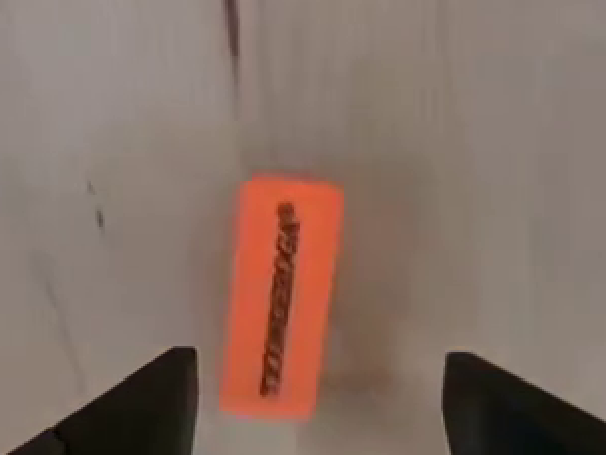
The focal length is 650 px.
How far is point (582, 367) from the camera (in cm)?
15.5
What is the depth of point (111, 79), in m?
0.139
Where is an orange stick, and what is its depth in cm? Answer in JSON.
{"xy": [288, 208], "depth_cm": 13.5}
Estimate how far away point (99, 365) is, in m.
0.156
